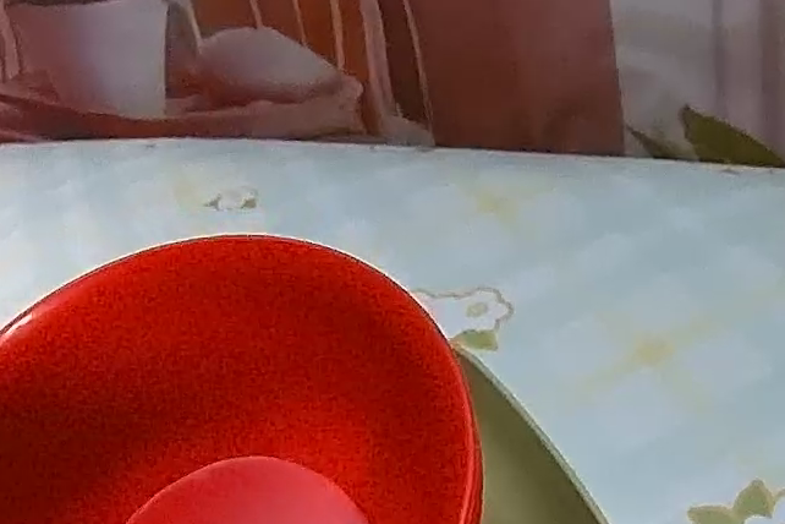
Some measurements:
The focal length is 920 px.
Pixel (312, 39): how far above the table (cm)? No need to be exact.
About 2 cm
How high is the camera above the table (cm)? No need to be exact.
About 20 cm
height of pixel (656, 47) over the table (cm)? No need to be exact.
About 2 cm
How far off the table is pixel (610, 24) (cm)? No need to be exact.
About 3 cm
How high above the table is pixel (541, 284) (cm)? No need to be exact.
About 0 cm
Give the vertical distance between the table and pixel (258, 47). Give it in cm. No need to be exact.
About 2 cm
